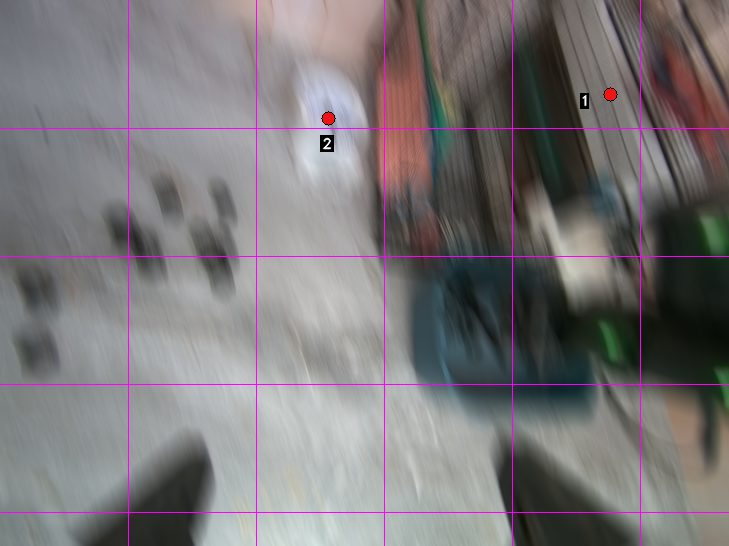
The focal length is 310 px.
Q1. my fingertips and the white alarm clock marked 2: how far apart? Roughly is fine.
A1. 35 cm

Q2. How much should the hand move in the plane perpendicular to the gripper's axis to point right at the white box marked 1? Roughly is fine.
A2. right: 27 cm, up: 10 cm

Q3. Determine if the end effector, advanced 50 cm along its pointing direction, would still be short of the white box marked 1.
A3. no

